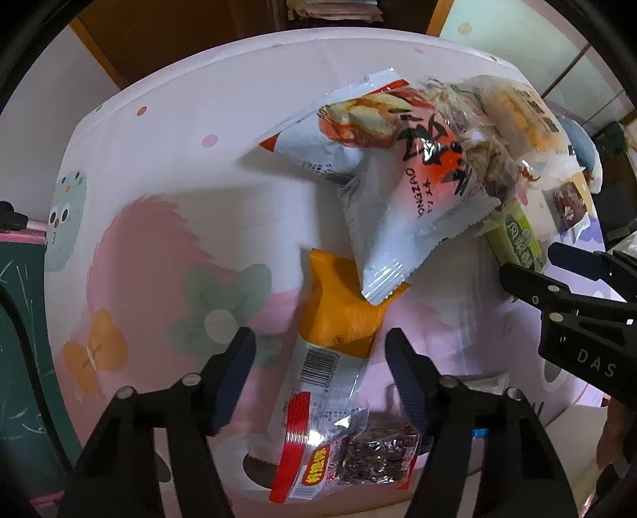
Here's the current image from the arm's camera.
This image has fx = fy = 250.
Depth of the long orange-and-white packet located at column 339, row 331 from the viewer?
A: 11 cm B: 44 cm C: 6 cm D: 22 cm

A

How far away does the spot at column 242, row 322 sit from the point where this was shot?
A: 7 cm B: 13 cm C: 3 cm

B

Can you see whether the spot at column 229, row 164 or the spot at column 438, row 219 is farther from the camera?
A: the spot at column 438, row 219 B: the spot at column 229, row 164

B

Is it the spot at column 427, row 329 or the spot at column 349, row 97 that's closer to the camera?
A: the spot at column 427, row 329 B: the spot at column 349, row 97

B

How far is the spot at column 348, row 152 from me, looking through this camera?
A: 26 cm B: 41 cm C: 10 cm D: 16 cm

C

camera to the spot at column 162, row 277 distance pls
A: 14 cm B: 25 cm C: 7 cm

A

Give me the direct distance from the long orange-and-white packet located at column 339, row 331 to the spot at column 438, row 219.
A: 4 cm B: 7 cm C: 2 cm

B

